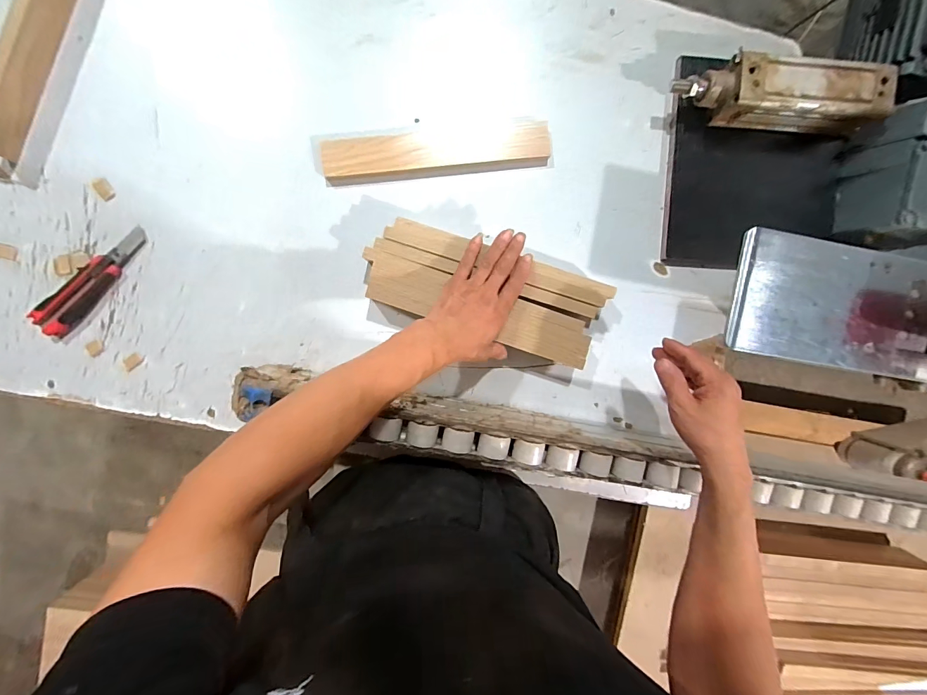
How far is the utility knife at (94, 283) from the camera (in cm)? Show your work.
Edges: (40, 330), (146, 239)
Physical size parallel to the image plane: about 17.9 cm
Apparent size = sqrt((146 - 40)^2 + (330 - 239)^2) = 140 px
Focal length: about 390 px
Depth = focal length * physical size / apparent size = 390 * 17.9 / 140 = 49.9 cm
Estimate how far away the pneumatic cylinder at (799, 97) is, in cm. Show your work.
Edges: (671, 83), (895, 101)
Physical size parallel to the image plane: about 29.7 cm
Apparent size = sqrt((895 - 671)^2 + (101 - 83)^2) = 225 px
Depth = focal length * physical size / apparent size = 390 * 29.7 / 225 = 51.5 cm
